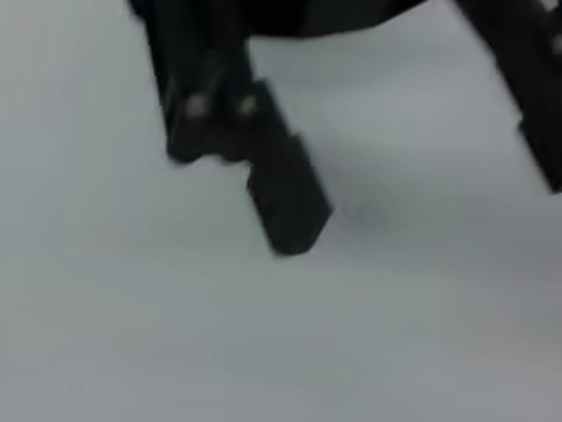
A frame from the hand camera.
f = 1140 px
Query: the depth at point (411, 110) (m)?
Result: 0.368
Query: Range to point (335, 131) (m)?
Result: 0.363
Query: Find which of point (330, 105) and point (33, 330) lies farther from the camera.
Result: point (330, 105)
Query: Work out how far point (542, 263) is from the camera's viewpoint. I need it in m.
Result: 0.330
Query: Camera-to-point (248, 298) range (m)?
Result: 0.321
